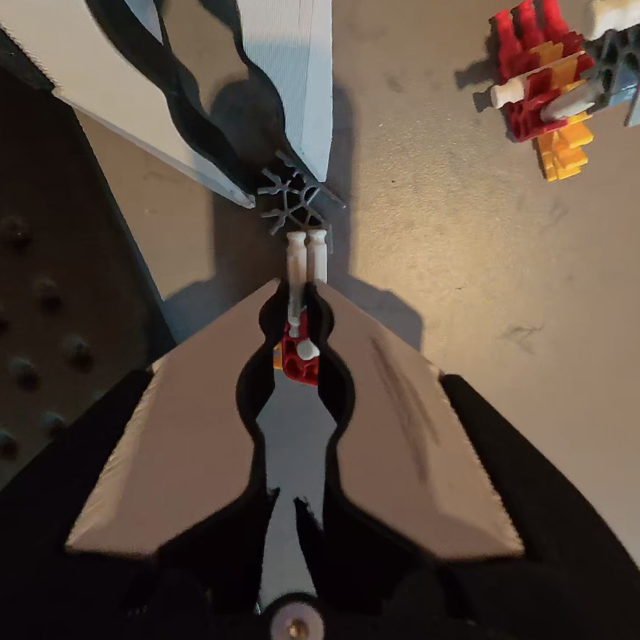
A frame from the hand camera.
[request] How do the spot at (546,535) and the spot at (526,215) compare, which is closer to the camera?
[reply] The spot at (546,535)
[request] What's the depth of the spot at (478,29) in this frame? (Unit: centimetres) Roughly is fine.
[reply] 15 centimeters
[request] If you measured from the camera, would the spot at (308,549) or the spot at (407,561) be closer?
[reply] The spot at (407,561)
[request] Out of the spot at (489,563) and the spot at (471,406), which is closer in?
[reply] The spot at (489,563)
